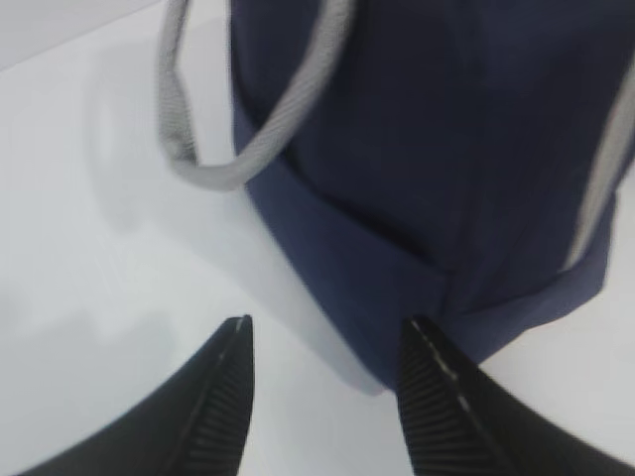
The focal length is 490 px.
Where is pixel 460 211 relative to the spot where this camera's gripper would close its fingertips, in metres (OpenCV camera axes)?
(0.040, -0.035, 0.025)

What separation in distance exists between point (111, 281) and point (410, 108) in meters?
0.259

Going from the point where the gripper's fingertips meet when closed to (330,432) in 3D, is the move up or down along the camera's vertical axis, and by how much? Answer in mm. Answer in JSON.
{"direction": "down", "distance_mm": 86}

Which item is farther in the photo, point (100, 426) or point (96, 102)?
point (96, 102)

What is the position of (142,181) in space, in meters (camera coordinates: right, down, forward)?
(-0.133, -0.031, 0.372)

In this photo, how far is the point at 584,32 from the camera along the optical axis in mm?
116

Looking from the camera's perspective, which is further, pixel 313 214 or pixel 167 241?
pixel 167 241

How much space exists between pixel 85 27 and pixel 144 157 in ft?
0.599

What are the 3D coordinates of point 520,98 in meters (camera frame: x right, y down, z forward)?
(0.050, -0.030, 0.121)

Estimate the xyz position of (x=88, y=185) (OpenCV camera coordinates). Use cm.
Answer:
(-17.3, -2.7, 37.1)

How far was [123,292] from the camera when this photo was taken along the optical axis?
322mm

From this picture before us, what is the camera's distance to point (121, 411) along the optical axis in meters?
0.281

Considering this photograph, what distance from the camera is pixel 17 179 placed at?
0.375 m

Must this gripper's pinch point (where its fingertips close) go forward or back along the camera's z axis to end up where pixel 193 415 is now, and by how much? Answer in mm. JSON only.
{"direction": "back", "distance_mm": 45}

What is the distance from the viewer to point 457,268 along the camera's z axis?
16.4 centimetres

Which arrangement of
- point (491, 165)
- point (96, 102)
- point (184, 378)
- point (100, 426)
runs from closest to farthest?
point (184, 378), point (491, 165), point (100, 426), point (96, 102)

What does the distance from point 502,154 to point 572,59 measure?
2.7 cm

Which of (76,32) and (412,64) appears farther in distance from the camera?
(76,32)

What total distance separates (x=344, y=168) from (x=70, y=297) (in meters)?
0.231

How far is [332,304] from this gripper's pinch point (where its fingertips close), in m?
0.141

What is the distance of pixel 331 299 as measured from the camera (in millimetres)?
258

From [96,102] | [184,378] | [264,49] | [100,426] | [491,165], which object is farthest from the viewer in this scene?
[96,102]

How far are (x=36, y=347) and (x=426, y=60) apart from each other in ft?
0.958

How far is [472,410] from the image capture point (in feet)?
0.252

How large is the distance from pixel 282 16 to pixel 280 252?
17.9 centimetres

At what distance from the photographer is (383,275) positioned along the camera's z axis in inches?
7.67

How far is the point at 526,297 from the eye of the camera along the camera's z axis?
0.652 feet
